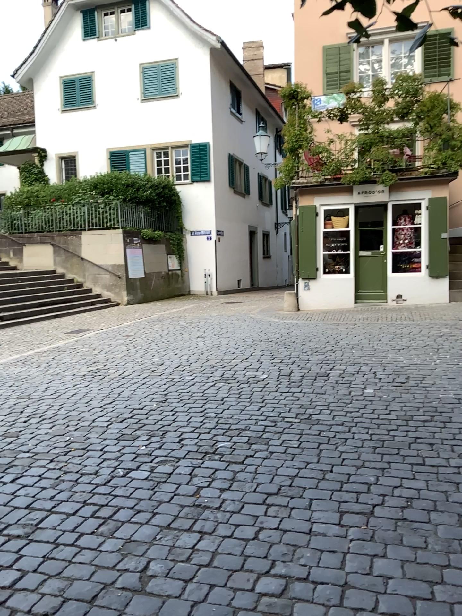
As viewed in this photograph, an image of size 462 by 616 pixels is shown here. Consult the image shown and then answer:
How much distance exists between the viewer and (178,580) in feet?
7.66

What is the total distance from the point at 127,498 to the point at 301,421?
1.73m

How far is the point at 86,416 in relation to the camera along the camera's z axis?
470 centimetres

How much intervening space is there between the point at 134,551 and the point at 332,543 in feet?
3.25

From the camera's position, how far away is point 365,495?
9.86 feet

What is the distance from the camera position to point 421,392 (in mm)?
4910

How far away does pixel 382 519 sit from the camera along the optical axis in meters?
2.74

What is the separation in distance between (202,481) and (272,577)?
3.50ft

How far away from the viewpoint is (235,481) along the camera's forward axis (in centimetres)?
329

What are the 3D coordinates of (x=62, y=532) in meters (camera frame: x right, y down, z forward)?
(-0.92, 1.23, 2.79)

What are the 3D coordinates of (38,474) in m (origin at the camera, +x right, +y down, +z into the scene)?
(-1.35, 1.17, 3.56)

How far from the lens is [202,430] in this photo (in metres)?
4.22

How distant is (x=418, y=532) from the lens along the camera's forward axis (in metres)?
2.61

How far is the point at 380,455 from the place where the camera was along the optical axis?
11.7ft

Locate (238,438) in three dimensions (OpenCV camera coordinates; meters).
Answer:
(0.05, 1.04, 4.02)
